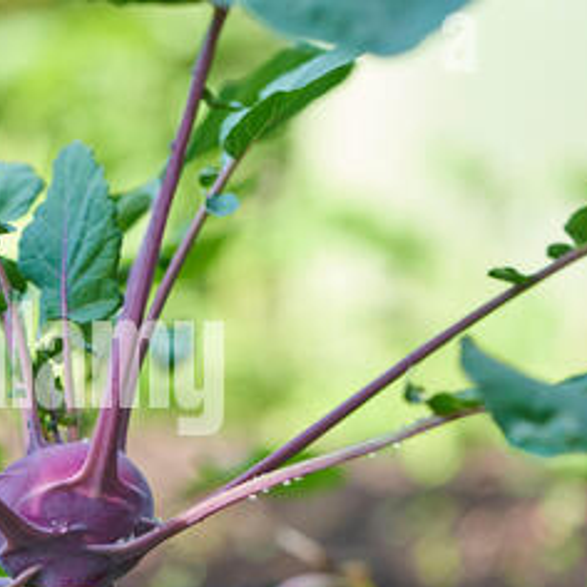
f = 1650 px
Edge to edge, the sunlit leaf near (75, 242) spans 1.3 in.
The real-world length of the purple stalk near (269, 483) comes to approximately 5.2 in.
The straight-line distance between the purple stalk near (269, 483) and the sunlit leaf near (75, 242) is 4.2 in.
